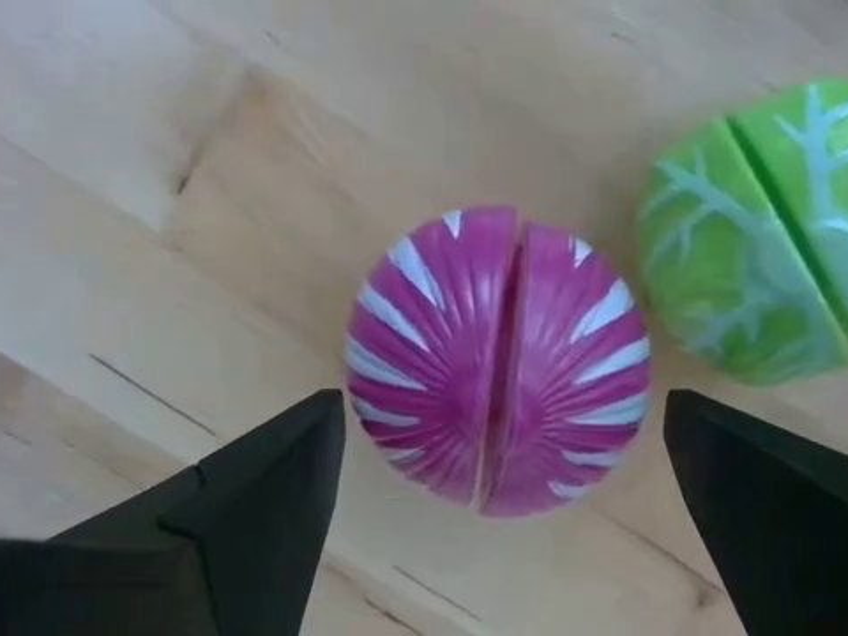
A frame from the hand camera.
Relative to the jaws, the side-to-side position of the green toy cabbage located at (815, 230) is 3.9 centimetres to the right.
